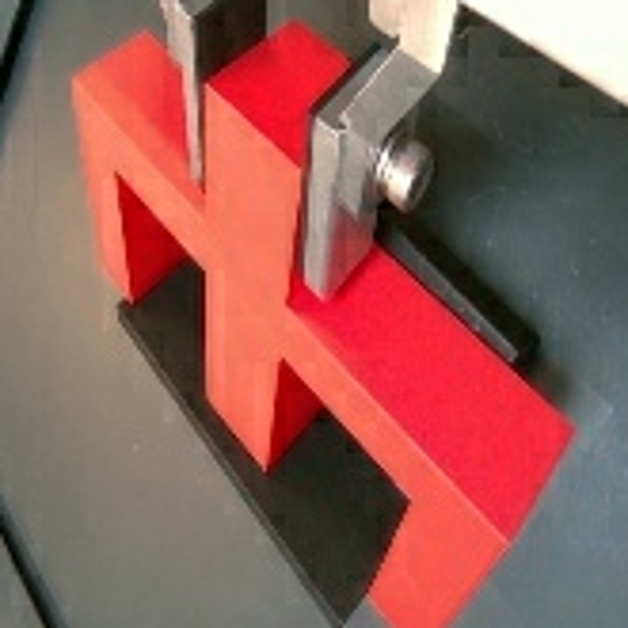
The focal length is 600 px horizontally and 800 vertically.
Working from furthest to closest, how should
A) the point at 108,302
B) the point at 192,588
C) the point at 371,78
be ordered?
the point at 108,302 > the point at 192,588 > the point at 371,78

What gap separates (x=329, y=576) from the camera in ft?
0.62

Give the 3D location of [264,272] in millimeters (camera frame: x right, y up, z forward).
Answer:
(-13, 8, 149)

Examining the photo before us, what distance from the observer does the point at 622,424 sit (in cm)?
18.3

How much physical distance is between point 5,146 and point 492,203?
0.25 m

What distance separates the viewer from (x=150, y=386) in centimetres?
26.4

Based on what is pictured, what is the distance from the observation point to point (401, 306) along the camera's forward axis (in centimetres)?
15.2

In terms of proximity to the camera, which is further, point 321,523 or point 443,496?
point 321,523

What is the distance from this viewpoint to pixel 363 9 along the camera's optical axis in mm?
218

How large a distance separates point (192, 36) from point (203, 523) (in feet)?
0.55

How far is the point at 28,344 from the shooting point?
11.89 inches

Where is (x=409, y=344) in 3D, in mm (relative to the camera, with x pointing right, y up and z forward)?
(22, -6, 147)

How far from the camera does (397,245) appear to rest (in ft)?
0.53

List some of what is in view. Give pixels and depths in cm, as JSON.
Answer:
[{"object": "fixture", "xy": [333, 523], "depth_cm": 19.6}]

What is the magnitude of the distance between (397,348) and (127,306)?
12.1 centimetres

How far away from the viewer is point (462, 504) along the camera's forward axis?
130 millimetres

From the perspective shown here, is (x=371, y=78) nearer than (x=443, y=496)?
Yes

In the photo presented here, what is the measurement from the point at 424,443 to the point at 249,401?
6.8 cm
